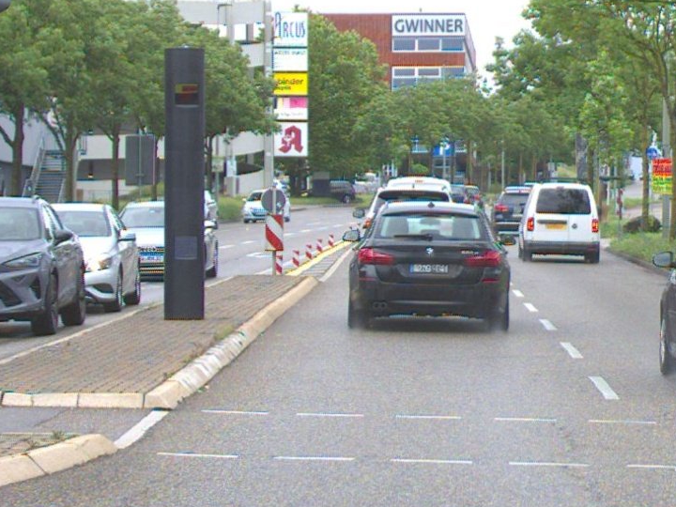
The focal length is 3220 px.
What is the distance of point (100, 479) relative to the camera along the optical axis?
17300 mm

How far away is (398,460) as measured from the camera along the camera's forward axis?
19.1m

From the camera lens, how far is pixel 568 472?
18.4 metres

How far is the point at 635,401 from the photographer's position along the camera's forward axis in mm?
25494

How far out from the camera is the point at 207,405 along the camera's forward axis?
23.5m

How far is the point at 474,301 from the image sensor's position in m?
35.5

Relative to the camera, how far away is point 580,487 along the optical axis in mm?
17477

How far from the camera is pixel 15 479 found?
656 inches

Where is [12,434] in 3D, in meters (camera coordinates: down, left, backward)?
(1.04, 1.88, -18.74)

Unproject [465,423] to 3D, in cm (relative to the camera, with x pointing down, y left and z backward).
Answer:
(117, -88, -2222)

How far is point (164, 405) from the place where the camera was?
23207mm
